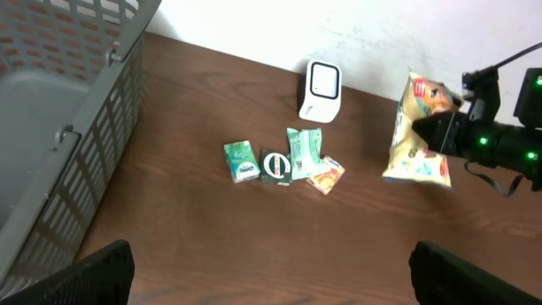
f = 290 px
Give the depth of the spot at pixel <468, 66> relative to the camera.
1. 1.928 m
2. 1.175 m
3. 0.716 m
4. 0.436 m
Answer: 3
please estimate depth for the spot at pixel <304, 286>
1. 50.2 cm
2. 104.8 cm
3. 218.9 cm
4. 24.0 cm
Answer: 1
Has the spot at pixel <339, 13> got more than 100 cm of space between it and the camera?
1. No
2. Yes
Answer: 1
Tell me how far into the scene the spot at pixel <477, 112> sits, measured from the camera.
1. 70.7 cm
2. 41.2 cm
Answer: 2
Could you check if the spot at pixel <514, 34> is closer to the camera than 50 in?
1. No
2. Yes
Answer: 2
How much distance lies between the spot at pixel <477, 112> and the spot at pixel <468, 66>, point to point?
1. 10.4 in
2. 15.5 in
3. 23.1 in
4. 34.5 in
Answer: 2
